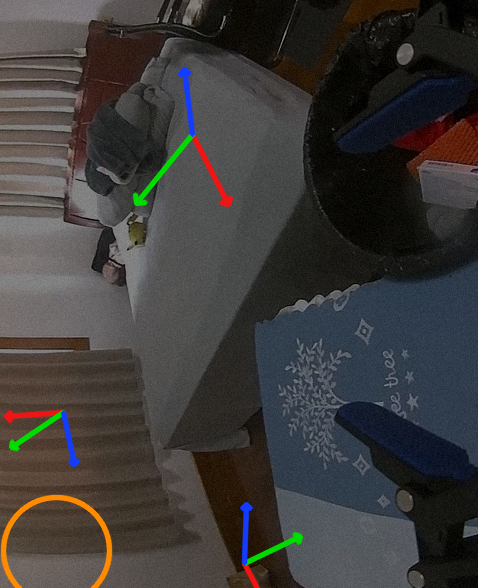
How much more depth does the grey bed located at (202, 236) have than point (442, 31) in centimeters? 91.2 cm
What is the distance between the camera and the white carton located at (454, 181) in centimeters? 31.8 cm
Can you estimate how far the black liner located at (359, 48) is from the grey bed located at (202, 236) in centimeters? 71.4 cm
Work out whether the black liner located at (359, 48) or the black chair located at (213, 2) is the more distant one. the black chair
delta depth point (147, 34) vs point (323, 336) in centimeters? 113.8 cm
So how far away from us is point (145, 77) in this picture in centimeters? 168.5 cm
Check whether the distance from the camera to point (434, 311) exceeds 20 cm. yes
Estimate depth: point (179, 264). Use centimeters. 116.8 cm
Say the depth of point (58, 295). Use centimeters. 267.7 cm
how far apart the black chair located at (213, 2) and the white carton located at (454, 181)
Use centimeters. 147.0 cm
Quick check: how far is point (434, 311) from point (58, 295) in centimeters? 305.2 cm
